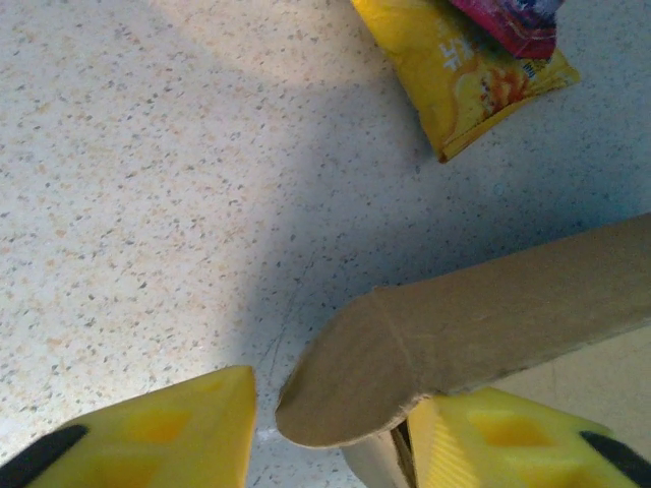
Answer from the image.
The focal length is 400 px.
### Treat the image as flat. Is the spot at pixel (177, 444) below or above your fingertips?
below

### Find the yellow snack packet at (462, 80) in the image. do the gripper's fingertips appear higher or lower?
lower

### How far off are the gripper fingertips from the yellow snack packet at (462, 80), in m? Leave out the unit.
0.206

